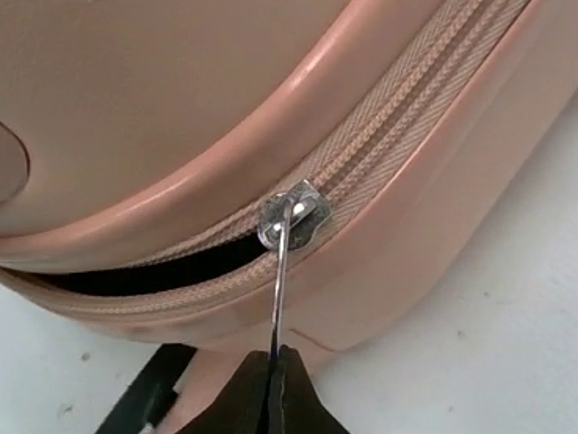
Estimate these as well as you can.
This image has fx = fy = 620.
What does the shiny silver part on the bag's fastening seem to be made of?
It seems to be made of metal.
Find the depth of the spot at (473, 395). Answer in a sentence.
The spot at (473, 395) sits about 8.5 inches away.
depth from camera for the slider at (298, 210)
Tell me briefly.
Estimated at 5.5 inches.
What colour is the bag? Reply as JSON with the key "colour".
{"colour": "pink"}
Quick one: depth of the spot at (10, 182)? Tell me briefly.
Looks like 5.3 inches.
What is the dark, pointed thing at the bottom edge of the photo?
It looks like the robot's gripper.
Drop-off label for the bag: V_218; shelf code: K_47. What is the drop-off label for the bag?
V_218
